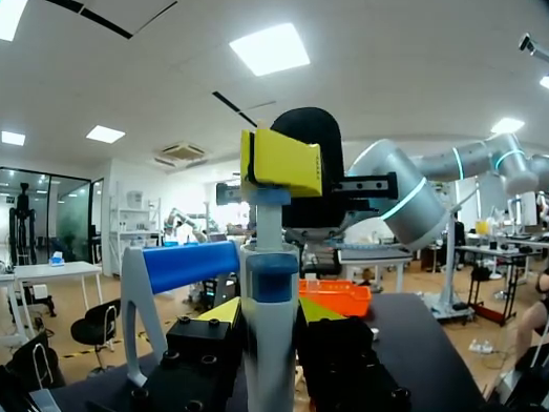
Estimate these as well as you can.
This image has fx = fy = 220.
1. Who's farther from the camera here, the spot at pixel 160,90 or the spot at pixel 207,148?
the spot at pixel 207,148
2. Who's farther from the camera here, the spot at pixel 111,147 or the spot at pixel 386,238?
the spot at pixel 386,238
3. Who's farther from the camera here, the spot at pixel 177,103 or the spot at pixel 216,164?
the spot at pixel 216,164
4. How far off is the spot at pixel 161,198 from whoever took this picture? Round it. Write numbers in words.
sixteen feet
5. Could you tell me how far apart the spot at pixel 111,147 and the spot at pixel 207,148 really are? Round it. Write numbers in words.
six feet
